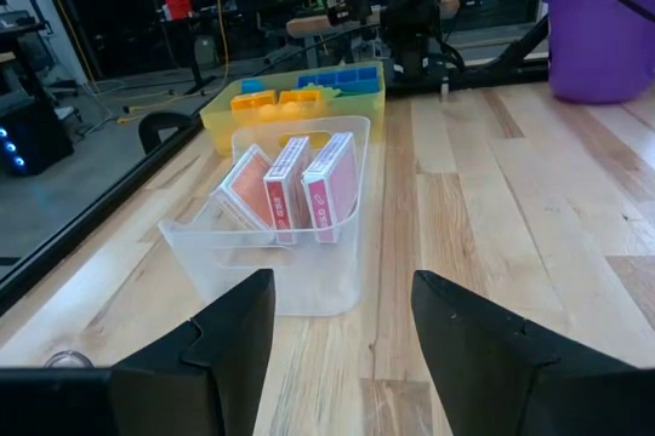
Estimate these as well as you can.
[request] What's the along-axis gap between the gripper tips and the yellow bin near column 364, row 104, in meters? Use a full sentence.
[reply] For the fingertips to be even with the yellow bin near column 364, row 104, the arm must advance 0.421 m.
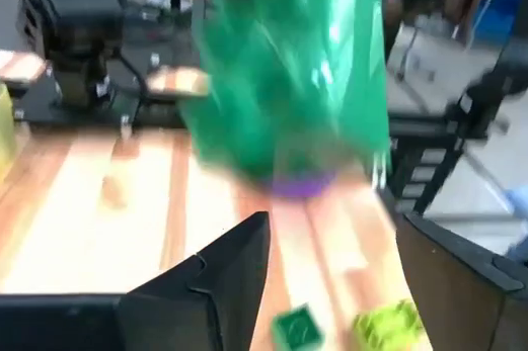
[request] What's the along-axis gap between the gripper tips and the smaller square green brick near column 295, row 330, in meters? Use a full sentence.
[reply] For the fingertips to be even with the smaller square green brick near column 295, row 330, the arm must advance 0.100 m.
